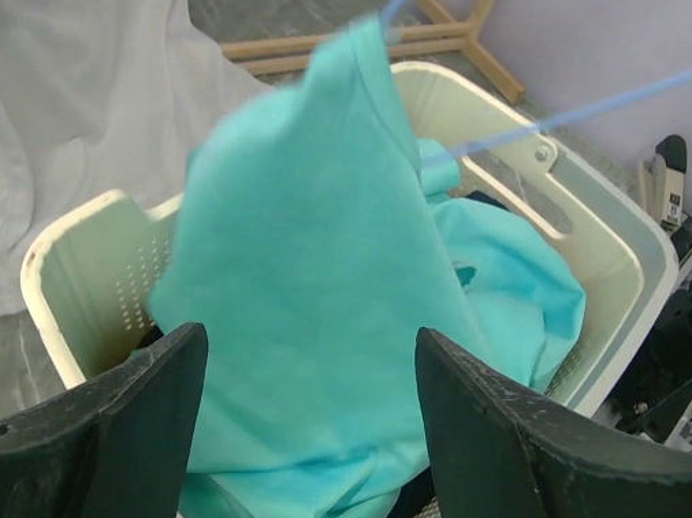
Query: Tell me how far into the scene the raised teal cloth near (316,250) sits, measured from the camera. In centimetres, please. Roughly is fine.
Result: 29 centimetres
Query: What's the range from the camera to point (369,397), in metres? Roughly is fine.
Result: 0.32 metres
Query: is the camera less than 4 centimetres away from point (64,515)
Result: Nope
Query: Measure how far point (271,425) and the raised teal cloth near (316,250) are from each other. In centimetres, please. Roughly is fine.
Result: 12 centimetres
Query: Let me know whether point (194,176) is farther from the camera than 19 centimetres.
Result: Yep
